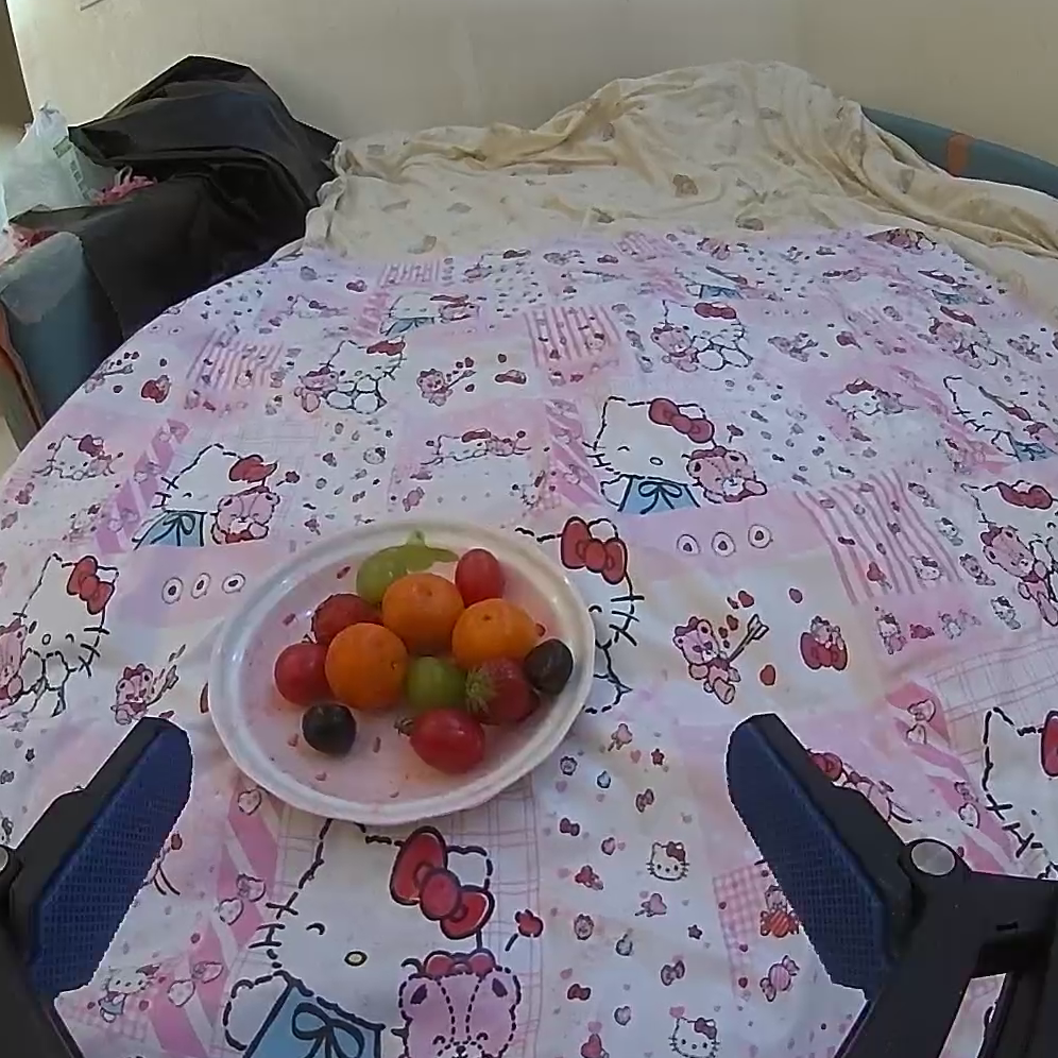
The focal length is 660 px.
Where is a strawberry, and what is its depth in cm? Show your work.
Position in the image: (498, 694)
Opposite edges: (482, 664), (514, 722)
Span in pixels = √((514 − 482)² + (722 − 664)²) = 66 px
Physical span ≈ 3.1 cm
Distance from the camera = focal length × physical span ÷ span in pixels = 660 × 3.1 ÷ 66 = 31.0 cm
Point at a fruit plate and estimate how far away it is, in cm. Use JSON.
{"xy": [375, 785], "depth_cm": 28.9}
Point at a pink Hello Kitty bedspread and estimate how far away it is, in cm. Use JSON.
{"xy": [835, 493], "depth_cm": 36.3}
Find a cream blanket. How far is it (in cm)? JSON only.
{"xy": [717, 148], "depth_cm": 113.3}
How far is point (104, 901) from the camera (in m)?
0.07
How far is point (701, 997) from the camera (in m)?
0.18
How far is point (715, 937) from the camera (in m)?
0.20
